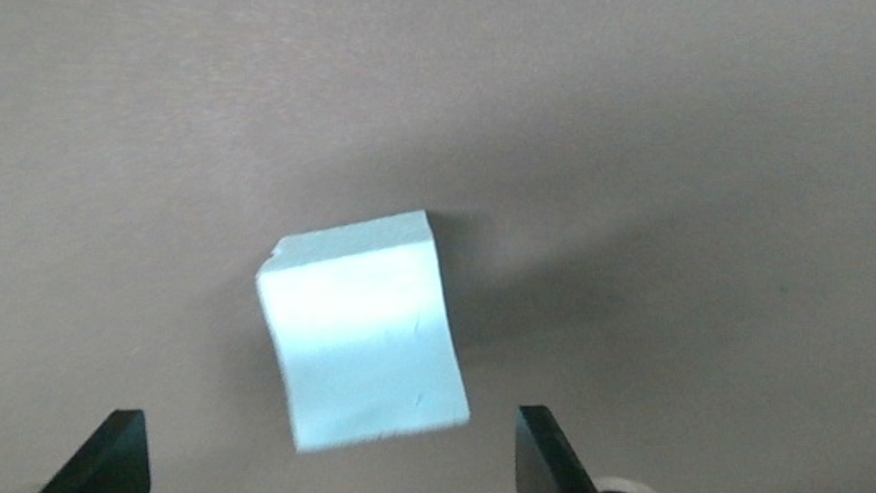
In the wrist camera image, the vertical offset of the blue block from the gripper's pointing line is 3.1 centimeters up.
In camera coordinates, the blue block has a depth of 19.7 centimeters.
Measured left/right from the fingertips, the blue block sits 0.4 centimeters right.
